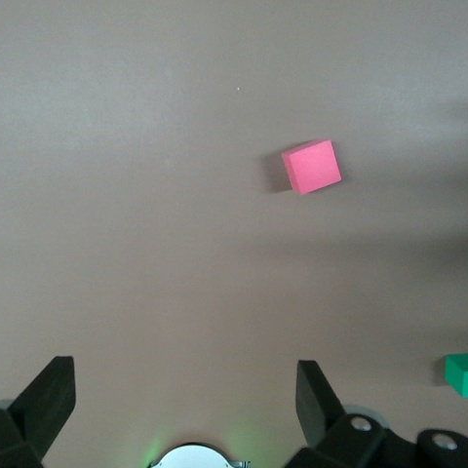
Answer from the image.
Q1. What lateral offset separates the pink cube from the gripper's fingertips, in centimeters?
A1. right by 15.0

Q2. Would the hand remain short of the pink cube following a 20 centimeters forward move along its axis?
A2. yes

